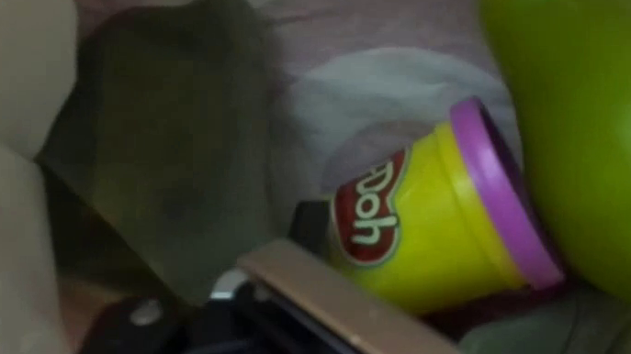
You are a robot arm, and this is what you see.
The yellow Play-Doh can at 430,219 is at a depth of fifteen centimetres.
Relative to the spot at pixel 630,265, the spot at pixel 58,119 is further back by four centimetres.
The camera is separated from the spot at pixel 240,166 by eighteen centimetres.
The camera sees the spot at pixel 381,116 at a depth of nineteen centimetres.
